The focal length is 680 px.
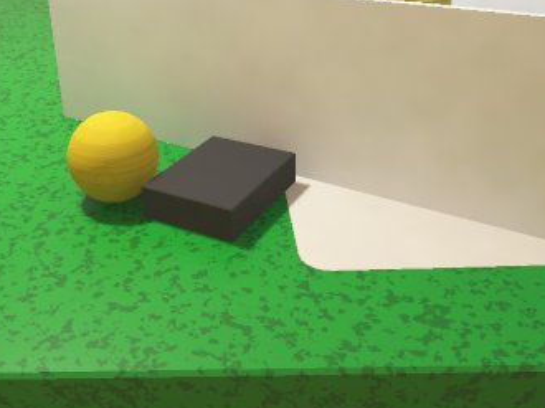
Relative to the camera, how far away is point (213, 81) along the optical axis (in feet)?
1.488

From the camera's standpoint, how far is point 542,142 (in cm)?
36.8

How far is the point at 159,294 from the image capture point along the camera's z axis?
340mm

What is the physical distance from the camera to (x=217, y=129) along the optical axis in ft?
1.543

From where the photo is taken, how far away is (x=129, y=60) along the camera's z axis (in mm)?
483

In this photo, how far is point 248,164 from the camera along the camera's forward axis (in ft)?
1.376

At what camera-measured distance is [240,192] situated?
0.388 meters

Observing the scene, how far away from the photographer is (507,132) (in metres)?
0.374

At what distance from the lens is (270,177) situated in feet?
1.334
